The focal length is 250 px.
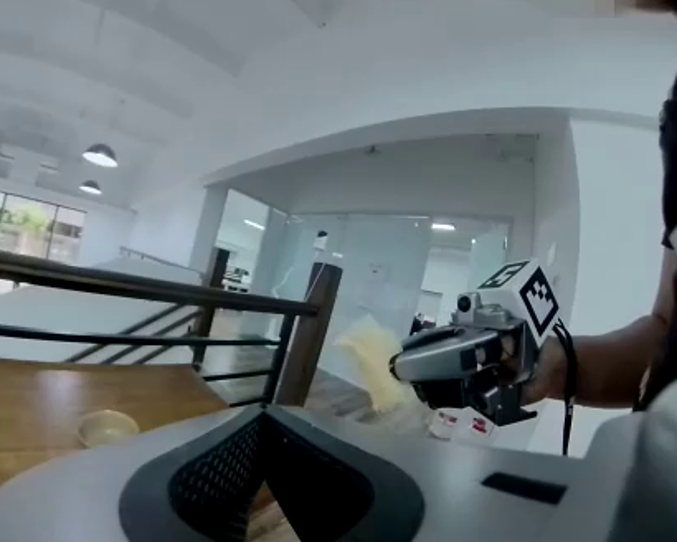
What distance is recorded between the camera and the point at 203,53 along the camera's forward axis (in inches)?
90.28

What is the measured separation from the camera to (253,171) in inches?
99.20

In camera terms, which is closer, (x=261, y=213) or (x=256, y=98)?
(x=256, y=98)

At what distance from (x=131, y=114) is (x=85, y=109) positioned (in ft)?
3.23

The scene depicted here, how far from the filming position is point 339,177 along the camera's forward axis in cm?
330.1

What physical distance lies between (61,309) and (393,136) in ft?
9.31

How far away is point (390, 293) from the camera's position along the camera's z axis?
3.44 m

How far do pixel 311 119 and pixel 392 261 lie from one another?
218.5 centimetres

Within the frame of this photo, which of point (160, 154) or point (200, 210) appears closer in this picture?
point (200, 210)

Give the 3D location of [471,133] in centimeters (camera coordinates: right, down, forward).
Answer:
(80.8, -78.2, 137.1)

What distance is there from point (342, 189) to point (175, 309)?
8.913 ft

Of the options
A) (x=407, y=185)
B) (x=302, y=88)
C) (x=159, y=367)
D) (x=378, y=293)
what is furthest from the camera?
(x=378, y=293)

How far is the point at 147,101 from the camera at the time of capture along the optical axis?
9.191 feet

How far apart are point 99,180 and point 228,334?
530.7 cm

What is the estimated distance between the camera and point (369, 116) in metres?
1.54

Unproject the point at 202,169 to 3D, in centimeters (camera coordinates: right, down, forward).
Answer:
(-168.2, -136.3, 276.6)

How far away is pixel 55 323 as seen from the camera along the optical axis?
1.13m

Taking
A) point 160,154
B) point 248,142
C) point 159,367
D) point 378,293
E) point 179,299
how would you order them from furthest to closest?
1. point 160,154
2. point 378,293
3. point 248,142
4. point 179,299
5. point 159,367

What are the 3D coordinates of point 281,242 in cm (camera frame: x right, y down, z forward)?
(-105.8, -55.8, 464.1)

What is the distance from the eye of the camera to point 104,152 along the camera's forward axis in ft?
7.78

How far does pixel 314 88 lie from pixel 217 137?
157.4 centimetres

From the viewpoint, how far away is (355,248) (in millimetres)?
3859

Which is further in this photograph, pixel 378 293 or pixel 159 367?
pixel 378 293
